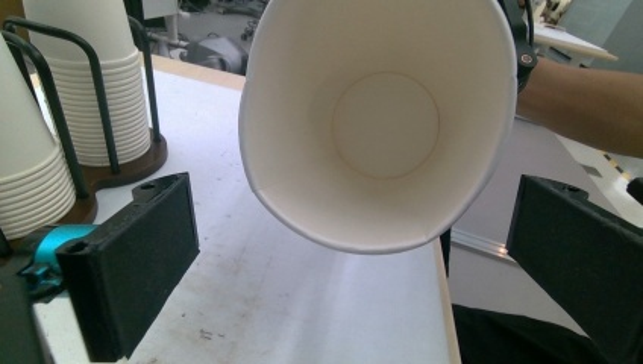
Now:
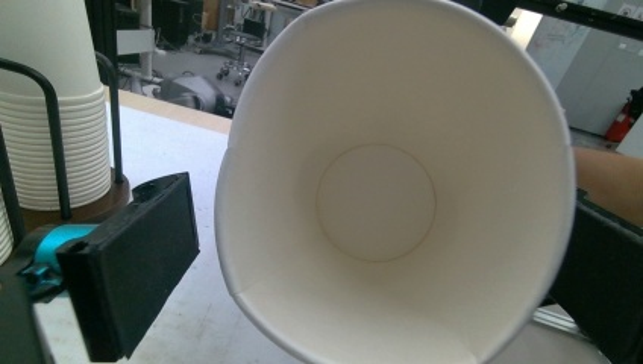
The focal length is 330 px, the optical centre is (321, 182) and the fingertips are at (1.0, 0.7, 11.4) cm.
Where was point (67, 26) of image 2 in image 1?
out of view
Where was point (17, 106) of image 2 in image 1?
[66, 71]
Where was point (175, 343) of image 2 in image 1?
[216, 278]
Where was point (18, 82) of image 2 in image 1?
[65, 48]
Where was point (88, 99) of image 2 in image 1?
[125, 62]
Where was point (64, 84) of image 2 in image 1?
[102, 48]
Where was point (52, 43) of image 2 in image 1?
[90, 9]
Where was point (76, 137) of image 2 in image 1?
[118, 98]
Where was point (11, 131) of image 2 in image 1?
[63, 94]
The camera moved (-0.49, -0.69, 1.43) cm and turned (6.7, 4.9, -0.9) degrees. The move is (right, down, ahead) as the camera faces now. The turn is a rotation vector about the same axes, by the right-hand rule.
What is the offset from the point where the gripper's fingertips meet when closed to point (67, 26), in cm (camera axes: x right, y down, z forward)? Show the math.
Match in image 1: out of view, so can't triangulate
Depth ≈ 22.8 cm
Right of the camera ≈ -17.8 cm
Down from the camera ≈ -10.9 cm
Offset = (right, down, depth) - fingertips = (-17.8, -10.9, 22.8) - (1.0, 0.7, 11.4) = (-18.8, -11.6, 11.4) cm
Between the fingers? no
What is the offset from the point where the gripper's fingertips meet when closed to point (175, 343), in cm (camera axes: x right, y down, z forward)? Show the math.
Match in image 1: (216, 278)
Lens distortion: small
Without the rotation = (216, 278) rotated by (-6.7, -4.9, 0.9) degrees = (177, 323)
Disparity in y = 323 - 343 = -20 px
Pixels from centre = 323 - 182 = 141 px
Depth = (focal length * move down - pixels from centre * move ahead) / disparity = (330 * (-0.69) - 141 * 1.43) / (-20) = (-227.7 - 201.63) / (-20) = -429.33 / (-20) = 21.5 cm
Right of the camera ≈ -9.7 cm
Down from the camera ≈ 10.6 cm
Offset = (right, down, depth) - fingertips = (-9.7, 10.6, 21.5) - (1.0, 0.7, 11.4) = (-10.7, 9.9, 10.1) cm
Between the fingers? no
